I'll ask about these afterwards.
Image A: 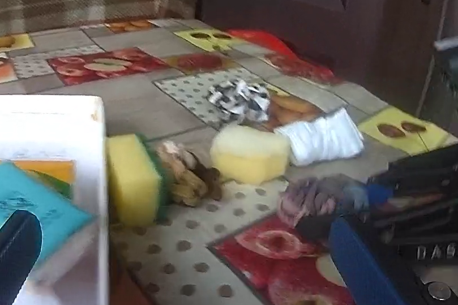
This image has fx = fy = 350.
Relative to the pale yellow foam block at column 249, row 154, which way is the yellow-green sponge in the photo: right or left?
left
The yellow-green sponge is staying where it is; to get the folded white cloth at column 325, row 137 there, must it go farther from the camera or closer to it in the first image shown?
closer
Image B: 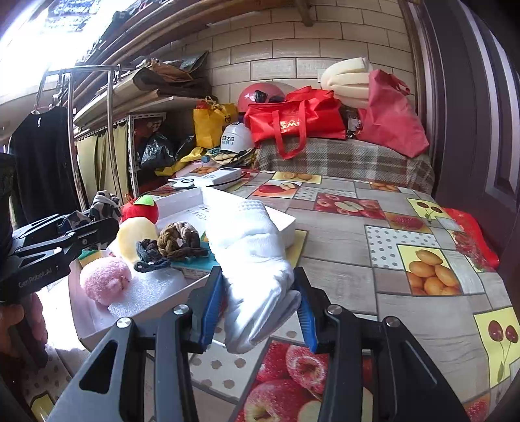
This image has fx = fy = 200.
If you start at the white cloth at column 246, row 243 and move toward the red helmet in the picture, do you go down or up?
up
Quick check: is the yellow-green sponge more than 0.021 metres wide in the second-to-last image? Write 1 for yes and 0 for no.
1
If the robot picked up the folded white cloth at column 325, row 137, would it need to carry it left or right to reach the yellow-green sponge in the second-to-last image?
left
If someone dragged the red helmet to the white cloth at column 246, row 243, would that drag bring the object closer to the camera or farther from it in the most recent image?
closer
